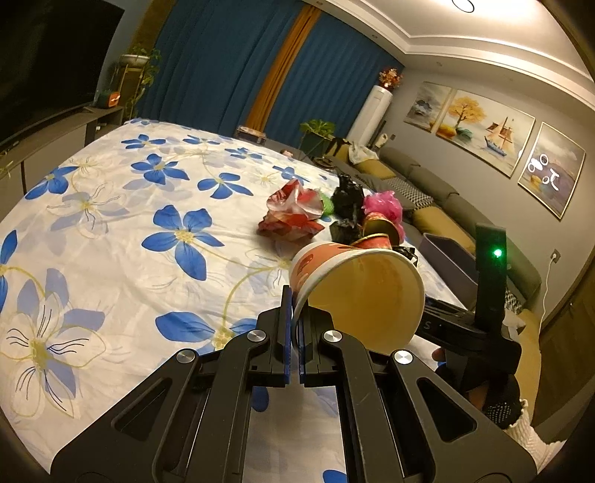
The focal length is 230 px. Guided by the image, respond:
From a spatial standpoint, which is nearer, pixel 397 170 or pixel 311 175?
pixel 311 175

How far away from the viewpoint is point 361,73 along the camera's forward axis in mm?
2772

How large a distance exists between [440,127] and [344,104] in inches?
60.83

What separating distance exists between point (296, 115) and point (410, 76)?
2.072 m

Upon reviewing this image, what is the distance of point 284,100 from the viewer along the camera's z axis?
2.865 m

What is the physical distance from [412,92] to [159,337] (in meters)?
3.899

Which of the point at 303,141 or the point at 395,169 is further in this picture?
the point at 395,169

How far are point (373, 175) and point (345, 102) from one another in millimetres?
1543

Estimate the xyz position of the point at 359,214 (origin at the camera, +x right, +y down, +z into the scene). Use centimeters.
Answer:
(13.4, -4.7, 45.8)

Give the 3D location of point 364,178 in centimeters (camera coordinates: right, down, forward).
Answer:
(73.1, -61.1, 222.9)

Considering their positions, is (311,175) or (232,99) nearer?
(311,175)

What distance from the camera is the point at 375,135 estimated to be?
329.1 centimetres

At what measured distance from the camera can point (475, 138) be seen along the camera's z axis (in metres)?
1.742

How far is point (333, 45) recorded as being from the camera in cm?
242.8

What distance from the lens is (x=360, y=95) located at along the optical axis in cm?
300.9

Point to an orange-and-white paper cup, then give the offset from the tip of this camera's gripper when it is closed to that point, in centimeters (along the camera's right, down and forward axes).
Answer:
(356, 293), offset (4.4, 0.5, 2.1)

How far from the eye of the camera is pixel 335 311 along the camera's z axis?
15.3 cm

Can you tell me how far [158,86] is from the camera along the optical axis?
2.188 metres
